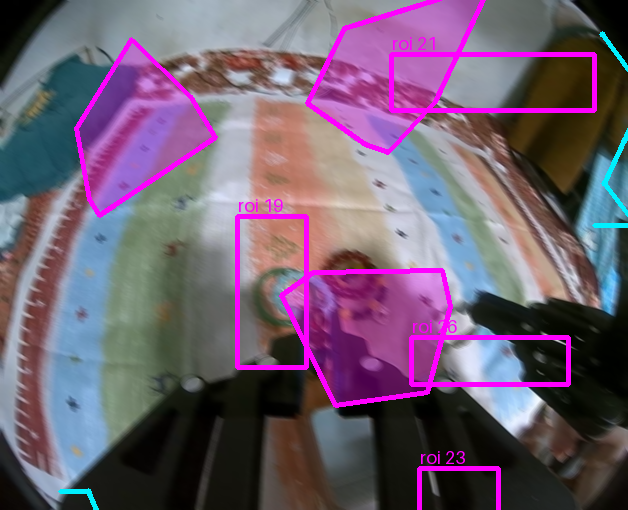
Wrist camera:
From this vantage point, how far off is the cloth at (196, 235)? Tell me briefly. The camera is 0.284 meters from the cloth at (196, 235).
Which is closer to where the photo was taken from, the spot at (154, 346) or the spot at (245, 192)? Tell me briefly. The spot at (154, 346) sits closer.
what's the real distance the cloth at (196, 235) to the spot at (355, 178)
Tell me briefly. About 0.293 meters, straight-line.
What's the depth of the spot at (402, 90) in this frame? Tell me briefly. Roughly 0.767 meters.
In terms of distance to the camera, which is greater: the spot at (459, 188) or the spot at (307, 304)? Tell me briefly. The spot at (459, 188) lies farther out.
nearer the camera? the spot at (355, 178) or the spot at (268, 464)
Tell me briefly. Should be the spot at (268, 464).
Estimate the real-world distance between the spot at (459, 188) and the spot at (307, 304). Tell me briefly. Somewhere around 0.510 meters.
